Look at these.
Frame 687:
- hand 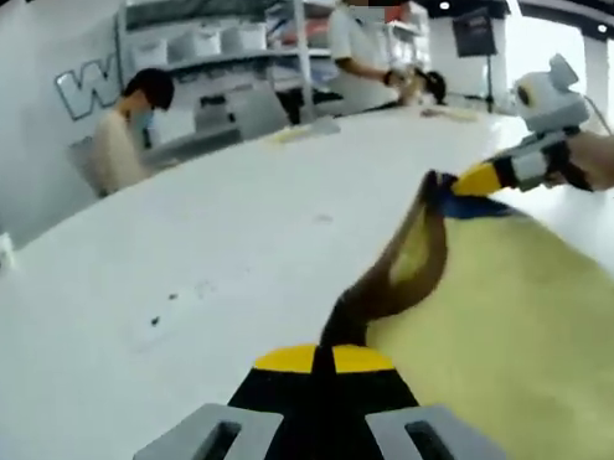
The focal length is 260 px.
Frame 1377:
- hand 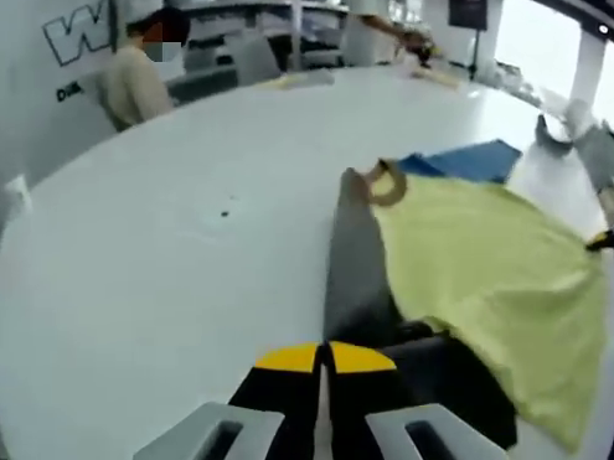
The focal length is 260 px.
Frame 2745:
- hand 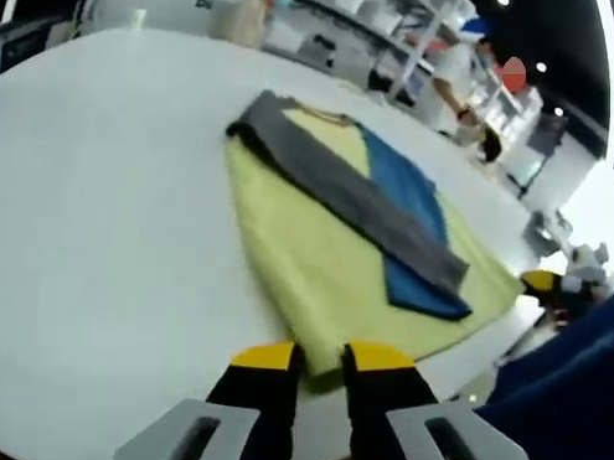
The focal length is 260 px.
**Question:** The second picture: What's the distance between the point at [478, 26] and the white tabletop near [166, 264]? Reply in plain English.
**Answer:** Looks like 221.7 centimetres.

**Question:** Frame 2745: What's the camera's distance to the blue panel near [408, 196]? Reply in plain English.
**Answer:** It's about 33.5 centimetres away.

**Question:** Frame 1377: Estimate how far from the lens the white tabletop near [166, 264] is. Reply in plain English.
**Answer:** The white tabletop near [166, 264] sits about 26.9 centimetres away.

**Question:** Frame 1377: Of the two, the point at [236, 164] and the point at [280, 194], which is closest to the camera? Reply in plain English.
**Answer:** The point at [280, 194], by the look of it.

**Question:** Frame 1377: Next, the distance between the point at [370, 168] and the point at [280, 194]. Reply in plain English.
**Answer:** My estimate is 15.4 centimetres.

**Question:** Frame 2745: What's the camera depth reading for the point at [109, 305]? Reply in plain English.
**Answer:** Maybe 9.8 centimetres.

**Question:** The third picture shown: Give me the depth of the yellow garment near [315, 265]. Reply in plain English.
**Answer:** Around 17.4 centimetres.

